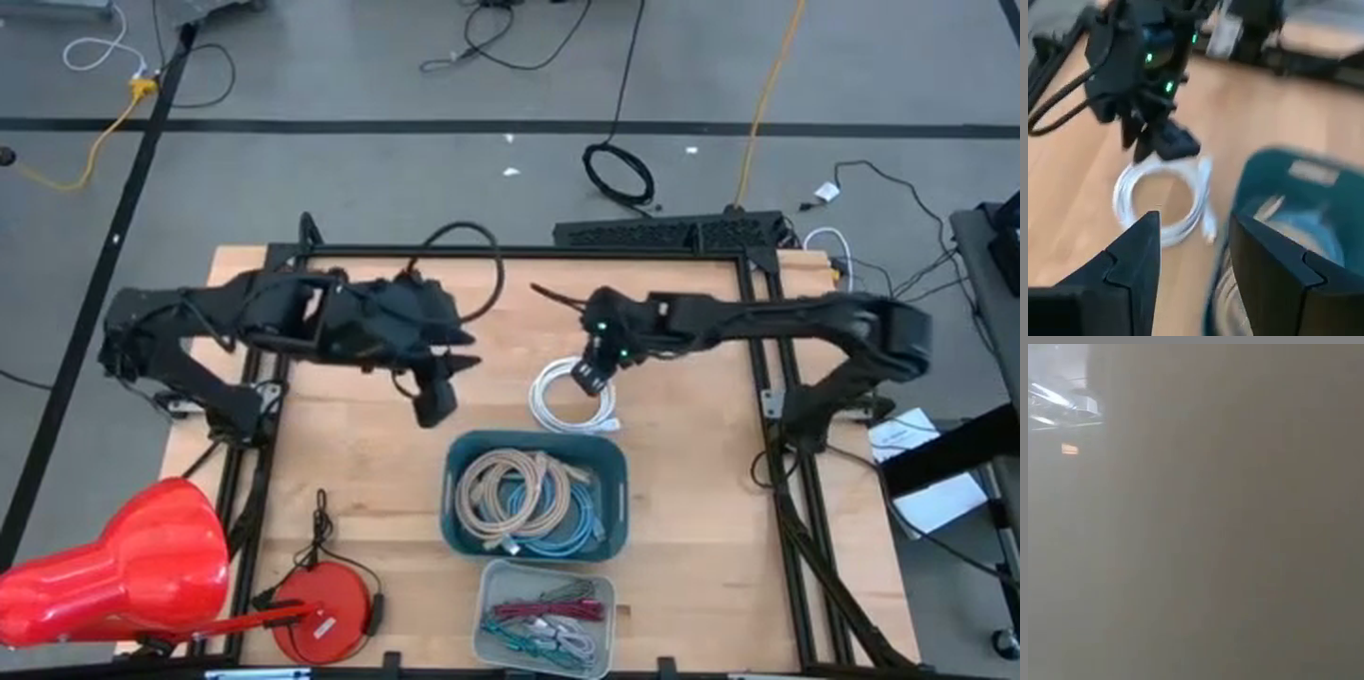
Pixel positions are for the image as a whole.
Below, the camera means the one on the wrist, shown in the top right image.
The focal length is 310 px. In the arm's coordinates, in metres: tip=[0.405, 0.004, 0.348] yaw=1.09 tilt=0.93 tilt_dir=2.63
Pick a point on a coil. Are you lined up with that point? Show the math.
Coil: pixel (1162, 198)
Spot straight below the gripper: (1162, 329)
Offset right in the image ≈ -0.001 m
Offset up in the image ≈ 0.186 m
Image right, in the arm's axes = (cos(yaw), sin(yaw)) = (cos(1.09), sin(1.09)) = (0.462, 0.887)
Image up, in the arm's axes = (-sin(yaw), cos(yaw)) = (-0.887, 0.462)
Move = offset right * image right + offset up * image up = -0.001 * (0.462, 0.887) + 0.186 * (-0.887, 0.462) = (-0.165, 0.085) m
Goal = tip + move = (0.405, 0.004) + (-0.165, 0.085) = (0.240, 0.089) m
Length of the move = sqrt((-0.165)^2 + 0.085^2) = 0.186 m
Lined up (within 0.02 m)? 0.186 >= 0.02, so no
